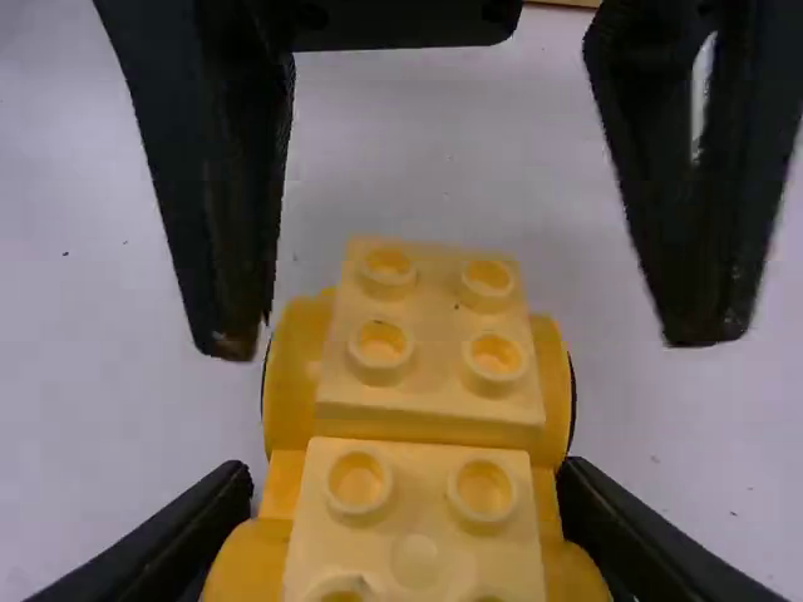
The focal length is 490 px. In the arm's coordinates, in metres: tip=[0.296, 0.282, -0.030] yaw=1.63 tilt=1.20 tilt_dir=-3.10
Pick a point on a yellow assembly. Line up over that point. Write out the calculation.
Yellow assembly: at (429, 339)
Going straight down, the gripper lands at: (406, 487)
Gap right in the picture ~ 0.001 m
Gap up in the picture ~ 0.008 m
Picture right, in the arm's axes = (cos(yaw), sin(yaw)) = (cos(1.63), sin(1.63)) = (-0.059, 0.998)
Picture up, in the arm's axes = (-sin(yaw), cos(yaw)) = (-0.998, -0.059)
Move = gap right * picture right + gap up * picture up = 0.001 * (-0.059, 0.998) + 0.008 * (-0.998, -0.059) = (-0.008, 0.001) m
New position = tip + move = (0.296, 0.282) + (-0.008, 0.001) = (0.288, 0.283) m
Length of the move = sqrt((-0.008)**2 + 0.001**2) = 0.008 m
Lined up to begin with (within 0.02 m)? 0.008 < 0.02, so yes
